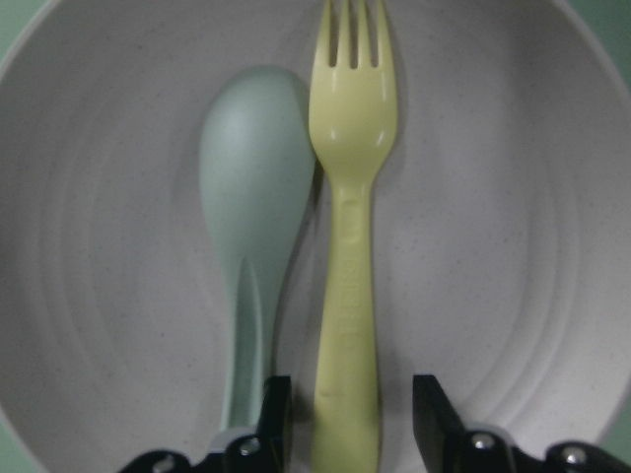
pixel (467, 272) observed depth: 154 millimeters.
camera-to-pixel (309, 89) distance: 147 millimeters.
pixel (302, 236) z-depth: 151 millimeters.
